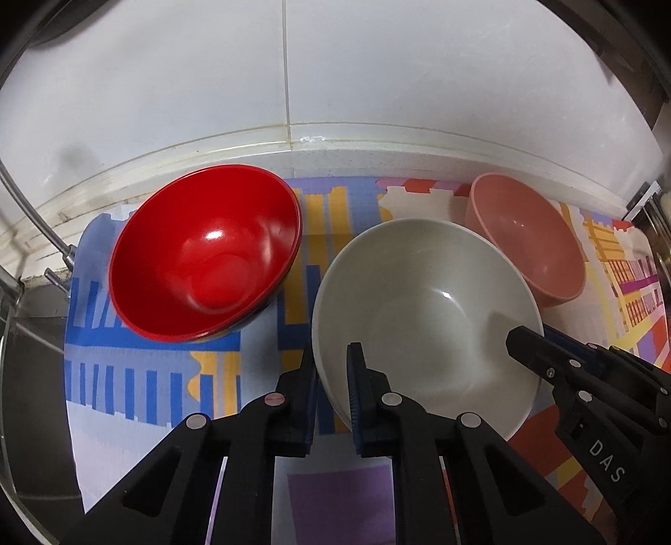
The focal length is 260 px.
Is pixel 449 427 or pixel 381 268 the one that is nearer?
pixel 449 427

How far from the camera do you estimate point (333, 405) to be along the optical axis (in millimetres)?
96

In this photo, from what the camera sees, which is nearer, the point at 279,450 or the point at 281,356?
the point at 279,450

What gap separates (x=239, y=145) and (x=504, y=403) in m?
0.272

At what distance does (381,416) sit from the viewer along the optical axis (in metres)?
0.073

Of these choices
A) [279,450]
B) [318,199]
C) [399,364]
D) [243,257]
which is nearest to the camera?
[279,450]

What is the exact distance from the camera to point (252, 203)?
159 mm

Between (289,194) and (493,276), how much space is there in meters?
0.133

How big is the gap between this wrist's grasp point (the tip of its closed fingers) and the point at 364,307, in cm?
3.3

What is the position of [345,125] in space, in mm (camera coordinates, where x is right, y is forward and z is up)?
(11, 193, 139)

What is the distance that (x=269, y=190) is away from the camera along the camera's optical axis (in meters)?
0.149

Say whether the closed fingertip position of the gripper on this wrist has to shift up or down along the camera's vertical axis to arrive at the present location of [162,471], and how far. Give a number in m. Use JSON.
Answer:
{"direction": "down", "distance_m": 0.016}

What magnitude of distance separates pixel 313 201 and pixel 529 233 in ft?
0.695

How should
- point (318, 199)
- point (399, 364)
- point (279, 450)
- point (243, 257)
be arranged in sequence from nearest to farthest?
point (279, 450) → point (399, 364) → point (243, 257) → point (318, 199)

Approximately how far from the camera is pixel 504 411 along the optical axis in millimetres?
103

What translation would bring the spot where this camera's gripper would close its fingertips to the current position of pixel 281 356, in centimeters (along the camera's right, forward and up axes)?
(-3.2, 2.7, -1.1)

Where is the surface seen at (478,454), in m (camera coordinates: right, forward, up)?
(0.039, 0.050, -0.046)

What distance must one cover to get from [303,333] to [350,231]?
91mm

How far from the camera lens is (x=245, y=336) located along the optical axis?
162 mm

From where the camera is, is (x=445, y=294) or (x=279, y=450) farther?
(x=445, y=294)

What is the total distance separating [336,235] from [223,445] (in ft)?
0.554

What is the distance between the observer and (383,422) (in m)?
0.071

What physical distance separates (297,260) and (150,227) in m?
0.112

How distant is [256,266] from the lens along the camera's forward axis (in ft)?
0.558

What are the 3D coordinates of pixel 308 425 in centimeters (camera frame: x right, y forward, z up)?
(-0.7, 7.1, -4.4)

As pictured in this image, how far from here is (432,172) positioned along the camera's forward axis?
226 mm

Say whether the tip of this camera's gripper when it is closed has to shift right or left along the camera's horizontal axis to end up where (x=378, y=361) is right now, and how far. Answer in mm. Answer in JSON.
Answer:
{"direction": "right", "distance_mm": 27}
